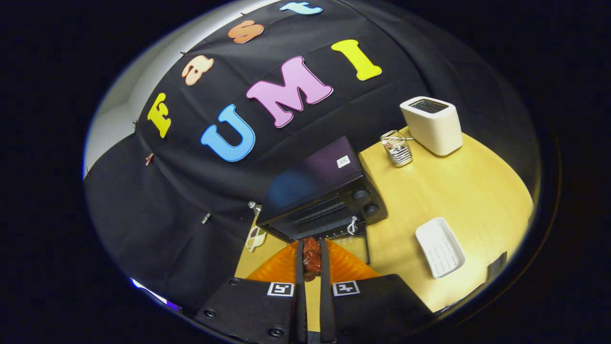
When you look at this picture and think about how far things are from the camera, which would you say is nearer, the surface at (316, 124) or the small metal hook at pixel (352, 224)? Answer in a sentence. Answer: The small metal hook at pixel (352, 224) sits closer.
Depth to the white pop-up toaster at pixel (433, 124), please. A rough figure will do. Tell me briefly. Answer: Depth: 31 cm.
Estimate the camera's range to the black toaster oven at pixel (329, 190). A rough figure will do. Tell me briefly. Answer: Depth: 32 cm.
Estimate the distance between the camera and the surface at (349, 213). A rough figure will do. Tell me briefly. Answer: About 44 cm from the camera.
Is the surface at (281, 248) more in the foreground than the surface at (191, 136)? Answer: Yes
